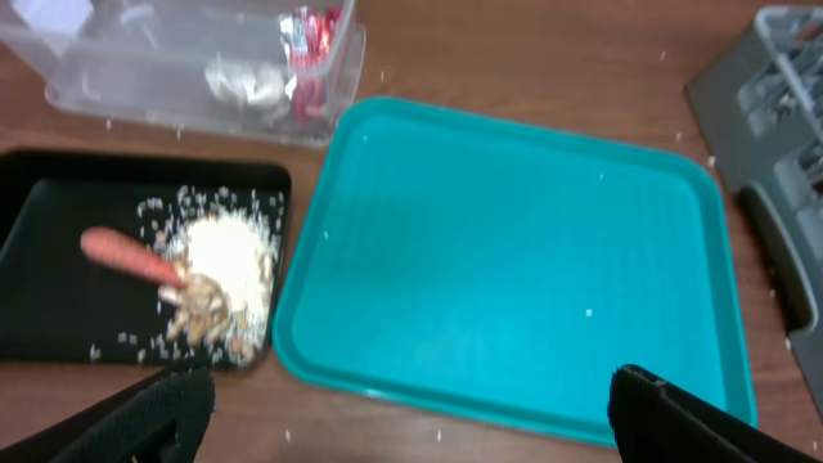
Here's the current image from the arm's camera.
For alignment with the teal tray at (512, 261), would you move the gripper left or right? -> Right
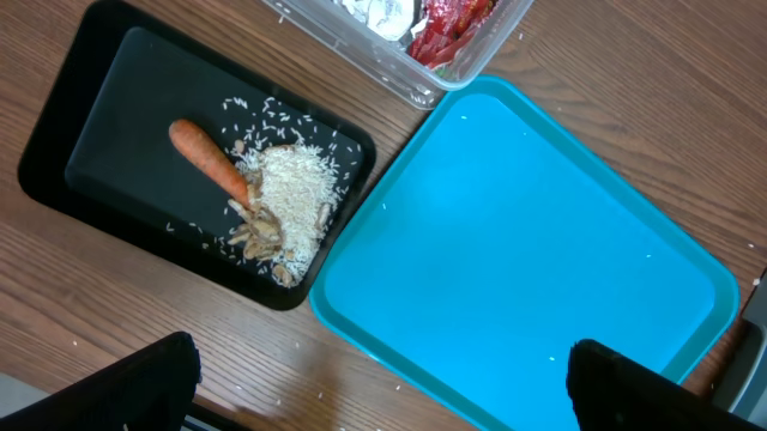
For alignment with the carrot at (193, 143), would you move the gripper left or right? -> Left
